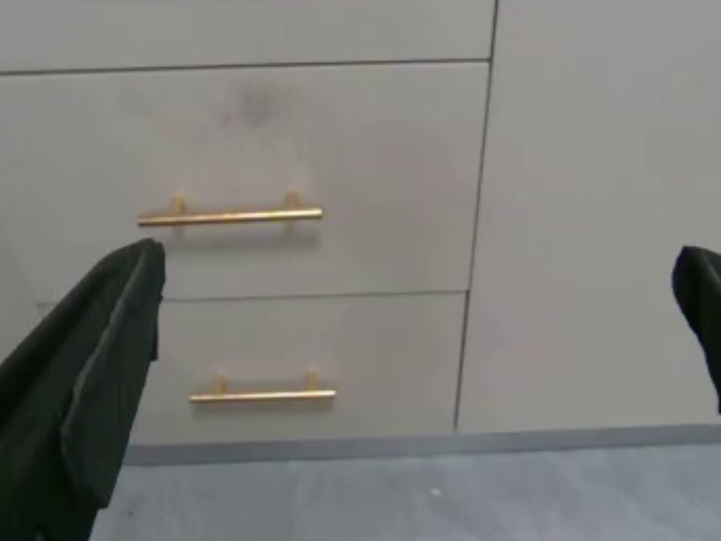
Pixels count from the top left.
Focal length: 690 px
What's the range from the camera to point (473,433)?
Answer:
About 30.4 inches
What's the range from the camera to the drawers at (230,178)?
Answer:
About 21.5 inches
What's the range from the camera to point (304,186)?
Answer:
About 21.8 inches
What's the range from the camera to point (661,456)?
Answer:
About 34.2 inches
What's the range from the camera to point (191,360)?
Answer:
About 26.7 inches
